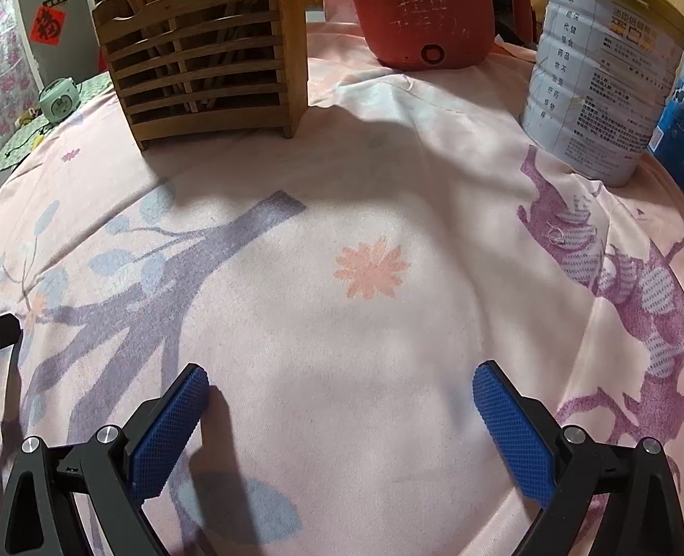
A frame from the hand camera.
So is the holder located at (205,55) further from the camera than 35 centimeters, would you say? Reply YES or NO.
NO.
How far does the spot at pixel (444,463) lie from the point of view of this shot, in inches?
3.6 inches.
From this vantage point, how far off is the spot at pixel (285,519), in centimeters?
8.2 centimeters.
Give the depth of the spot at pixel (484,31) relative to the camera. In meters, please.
0.235 meters.
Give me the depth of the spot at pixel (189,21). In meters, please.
0.134 meters.
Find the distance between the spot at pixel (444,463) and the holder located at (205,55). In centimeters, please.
24.5 centimeters.
